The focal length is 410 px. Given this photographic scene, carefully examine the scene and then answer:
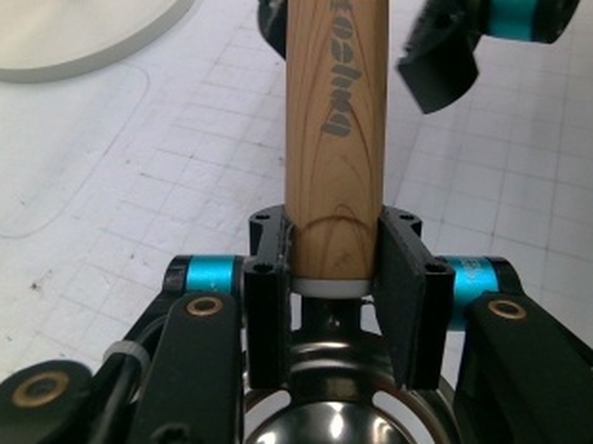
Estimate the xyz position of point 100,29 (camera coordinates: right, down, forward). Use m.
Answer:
(-0.143, -0.141, 0.296)

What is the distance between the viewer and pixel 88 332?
0.19 m

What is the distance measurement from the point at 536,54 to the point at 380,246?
0.23 meters

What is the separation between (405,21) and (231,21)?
12.3cm

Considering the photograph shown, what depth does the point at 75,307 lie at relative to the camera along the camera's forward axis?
0.658ft

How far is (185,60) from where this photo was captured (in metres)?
0.28

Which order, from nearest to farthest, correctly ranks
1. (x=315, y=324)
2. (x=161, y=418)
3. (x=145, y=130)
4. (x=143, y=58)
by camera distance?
(x=161, y=418)
(x=315, y=324)
(x=145, y=130)
(x=143, y=58)

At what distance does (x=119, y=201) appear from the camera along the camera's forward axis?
23.0cm

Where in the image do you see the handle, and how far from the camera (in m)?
[336, 117], 0.082 m

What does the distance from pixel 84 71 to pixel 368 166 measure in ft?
0.92

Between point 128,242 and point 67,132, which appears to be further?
point 67,132

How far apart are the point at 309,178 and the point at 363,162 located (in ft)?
0.04

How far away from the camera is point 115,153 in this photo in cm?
24.8

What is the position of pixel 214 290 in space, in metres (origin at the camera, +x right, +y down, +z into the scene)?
(-0.014, 0.012, 0.072)

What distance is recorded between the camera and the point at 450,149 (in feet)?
0.73

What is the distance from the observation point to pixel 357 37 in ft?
0.27

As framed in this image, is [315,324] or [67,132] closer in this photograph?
[315,324]

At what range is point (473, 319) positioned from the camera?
70 mm
